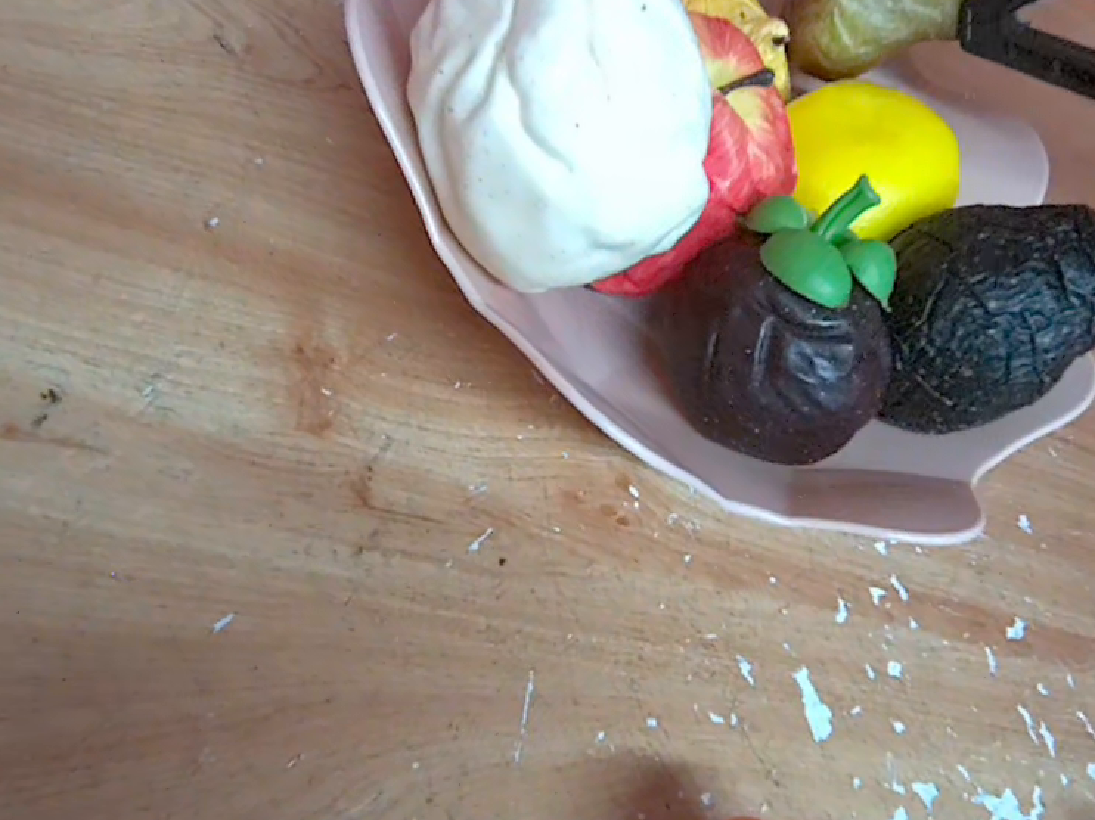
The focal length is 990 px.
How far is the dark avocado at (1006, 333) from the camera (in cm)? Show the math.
True size ~ 5.4 cm
Endpoints: (1006, 207), (1006, 413)
Size in the image = 413 - 207 = 206 px
Distance = focal length * true size / size in the image = 990 * 5.4 / 206 = 26.0 cm
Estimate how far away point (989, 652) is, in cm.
33.3
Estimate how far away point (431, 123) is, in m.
0.21
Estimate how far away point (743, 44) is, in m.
0.28
